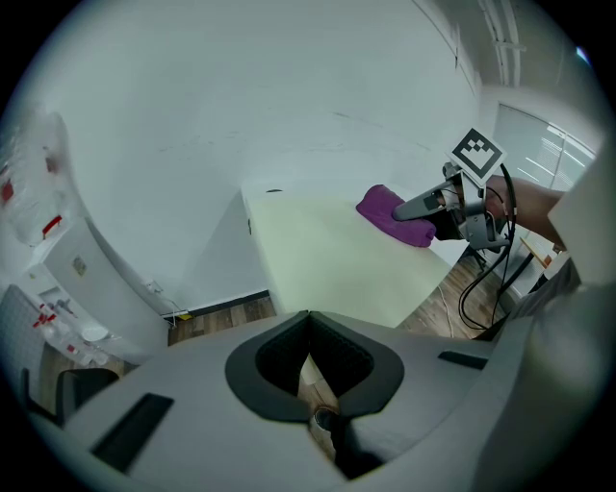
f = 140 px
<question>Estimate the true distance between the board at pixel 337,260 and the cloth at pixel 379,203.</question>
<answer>Estimated: 16.1 cm.</answer>
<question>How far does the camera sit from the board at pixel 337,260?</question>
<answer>Estimated at 16.7 cm.</answer>
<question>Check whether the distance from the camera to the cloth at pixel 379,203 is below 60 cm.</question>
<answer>Yes</answer>
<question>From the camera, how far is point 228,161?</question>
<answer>About 45.1 cm from the camera.</answer>
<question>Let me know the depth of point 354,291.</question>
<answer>Maybe 14.3 cm.</answer>
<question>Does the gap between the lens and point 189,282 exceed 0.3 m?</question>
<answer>Yes</answer>
